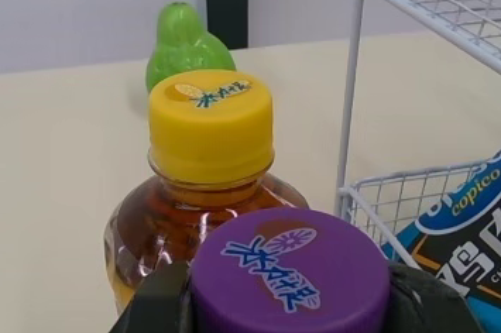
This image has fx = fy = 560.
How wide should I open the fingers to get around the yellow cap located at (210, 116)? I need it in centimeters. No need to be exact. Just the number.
3

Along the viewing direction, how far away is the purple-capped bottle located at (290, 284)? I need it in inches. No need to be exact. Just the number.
3

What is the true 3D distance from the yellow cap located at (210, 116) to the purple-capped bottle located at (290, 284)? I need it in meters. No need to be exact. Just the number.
0.05

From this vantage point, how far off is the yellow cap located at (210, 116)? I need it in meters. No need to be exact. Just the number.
0.12

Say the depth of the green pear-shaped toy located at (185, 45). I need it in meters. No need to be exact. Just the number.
0.44

